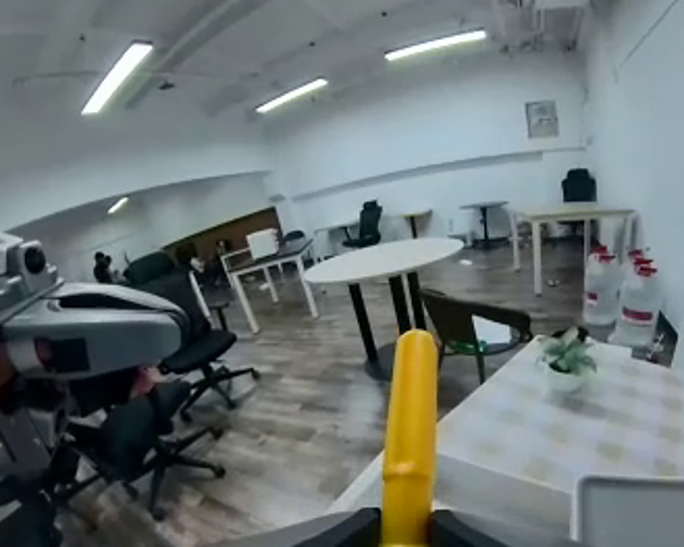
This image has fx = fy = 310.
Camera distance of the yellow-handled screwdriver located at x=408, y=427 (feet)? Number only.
0.3

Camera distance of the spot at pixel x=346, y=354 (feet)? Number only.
8.1

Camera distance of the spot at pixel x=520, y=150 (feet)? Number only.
14.4

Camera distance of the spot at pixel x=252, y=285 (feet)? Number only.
20.0

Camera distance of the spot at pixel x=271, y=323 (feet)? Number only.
12.2

